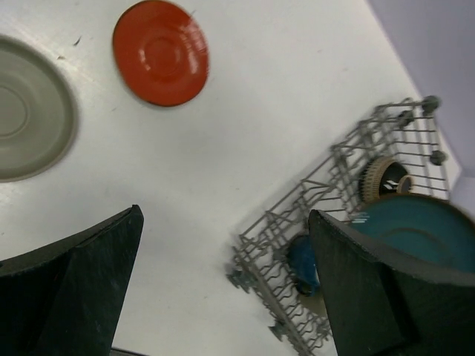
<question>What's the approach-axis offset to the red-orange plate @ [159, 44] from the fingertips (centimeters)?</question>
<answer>26.6</answer>
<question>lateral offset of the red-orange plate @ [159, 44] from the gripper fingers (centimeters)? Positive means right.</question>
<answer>-9.1</answer>
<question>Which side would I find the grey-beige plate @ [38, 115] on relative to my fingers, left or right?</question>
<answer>left</answer>
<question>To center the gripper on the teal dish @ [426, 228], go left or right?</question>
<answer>right</answer>
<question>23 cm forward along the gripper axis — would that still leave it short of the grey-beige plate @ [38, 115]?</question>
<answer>No</answer>
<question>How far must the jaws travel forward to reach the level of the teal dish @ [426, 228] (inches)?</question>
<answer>2.9</answer>
